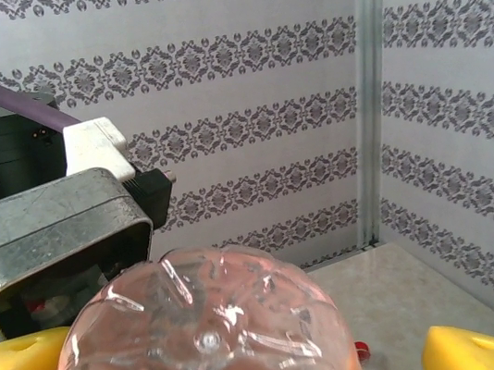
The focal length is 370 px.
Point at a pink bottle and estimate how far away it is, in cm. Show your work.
Position in the image: (206, 337)
Endpoints: (68, 336), (350, 336)
Span in the image = 350 - 68 = 282 px
True span ≈ 5.7 cm
Depth = focal length × true span / span in the image = 370 × 5.7 / 282 = 7.5 cm
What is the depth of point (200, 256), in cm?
8.8
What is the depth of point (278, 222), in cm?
83.3
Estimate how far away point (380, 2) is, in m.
0.69
